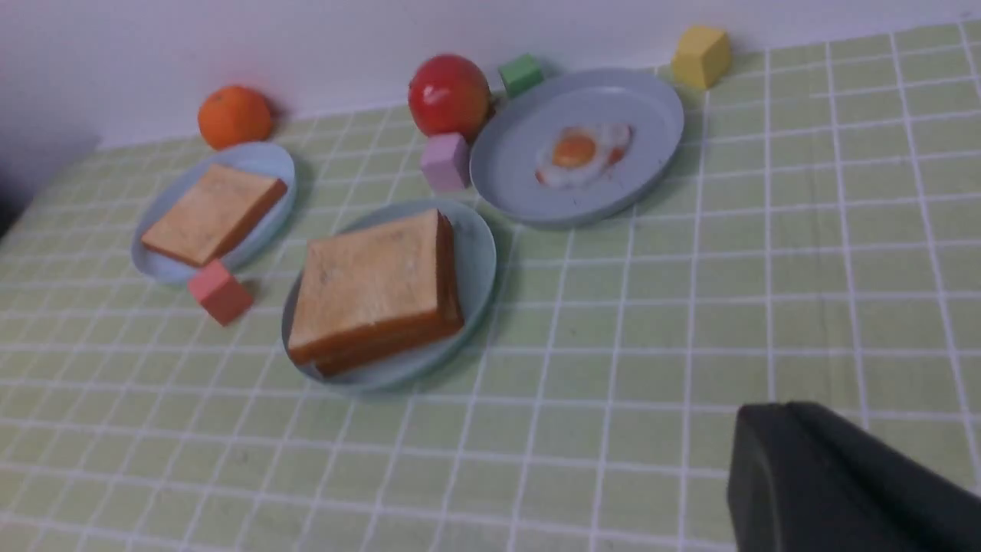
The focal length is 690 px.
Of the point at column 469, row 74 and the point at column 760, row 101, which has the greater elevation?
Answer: point at column 469, row 74
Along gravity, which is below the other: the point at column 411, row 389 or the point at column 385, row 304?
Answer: point at column 411, row 389
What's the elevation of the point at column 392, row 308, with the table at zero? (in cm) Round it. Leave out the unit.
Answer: 5
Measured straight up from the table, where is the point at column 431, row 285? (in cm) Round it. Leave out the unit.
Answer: 4
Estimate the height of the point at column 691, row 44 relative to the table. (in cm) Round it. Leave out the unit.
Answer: 4
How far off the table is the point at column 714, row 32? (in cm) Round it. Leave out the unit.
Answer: 4
